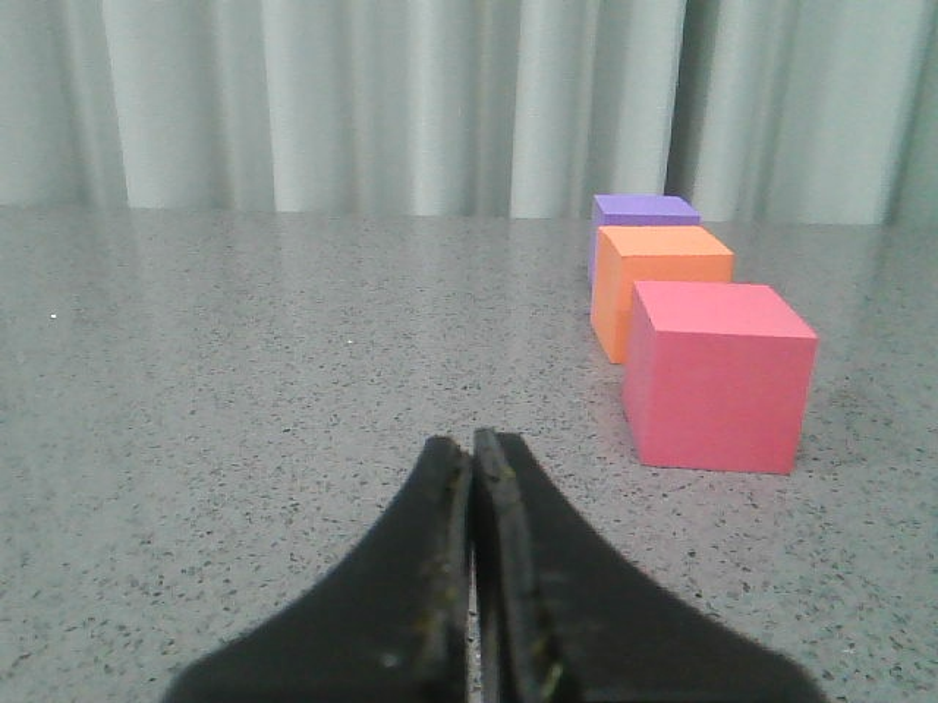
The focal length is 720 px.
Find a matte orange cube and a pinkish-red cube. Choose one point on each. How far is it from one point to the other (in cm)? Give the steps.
Matte orange cube: at (685, 252), depth ≈ 37.1 cm
Pinkish-red cube: at (721, 352), depth ≈ 27.6 cm
Gap across the image ≈ 4.9 cm
Depth gap = 37.1 - 27.6 = 9.5 cm
Total distance = √(gap across the image² + depth gap²) = √(4.9² + 9.5²) = 10.7 cm
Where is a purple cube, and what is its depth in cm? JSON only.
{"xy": [633, 211], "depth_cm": 46.7}
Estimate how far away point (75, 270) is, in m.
0.529
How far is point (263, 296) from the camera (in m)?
0.481
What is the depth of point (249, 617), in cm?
21.6
